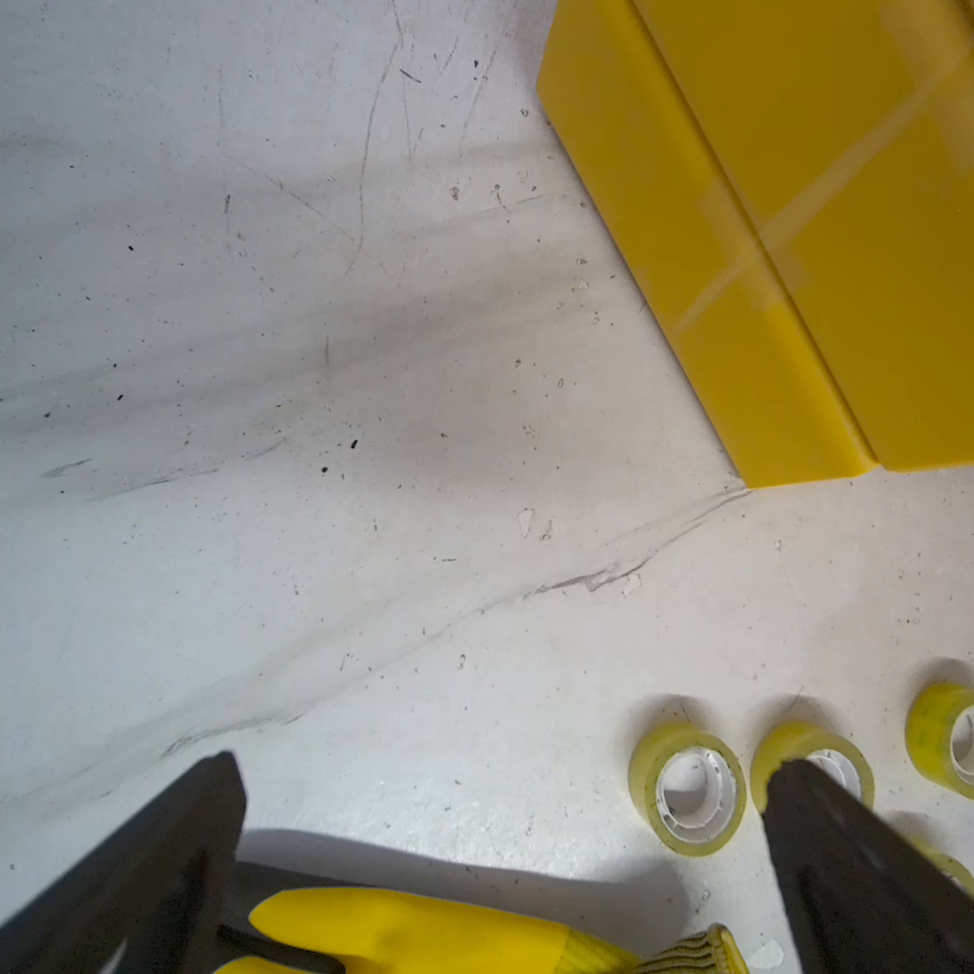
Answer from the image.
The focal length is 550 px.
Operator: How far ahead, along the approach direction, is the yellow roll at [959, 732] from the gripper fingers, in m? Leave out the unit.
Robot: 0.126
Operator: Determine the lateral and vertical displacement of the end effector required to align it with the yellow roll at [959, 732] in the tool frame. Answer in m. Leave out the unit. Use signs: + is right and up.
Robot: +0.222, -0.139
